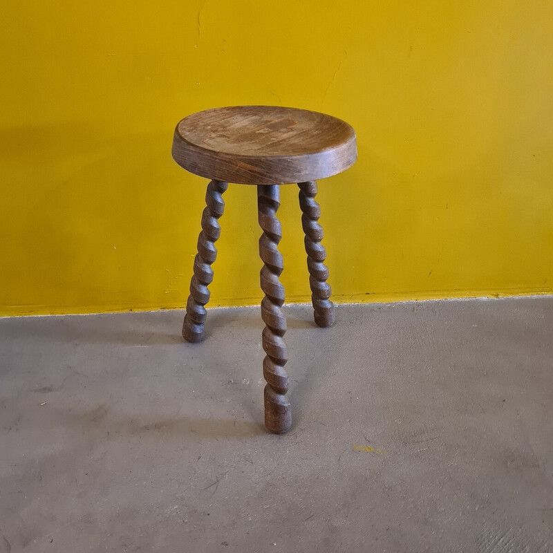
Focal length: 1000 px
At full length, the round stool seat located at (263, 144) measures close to 28 centimetres.
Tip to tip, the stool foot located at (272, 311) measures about 40 centimetres.
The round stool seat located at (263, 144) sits 153 centimetres from the camera.
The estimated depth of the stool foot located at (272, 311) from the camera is 160 centimetres.
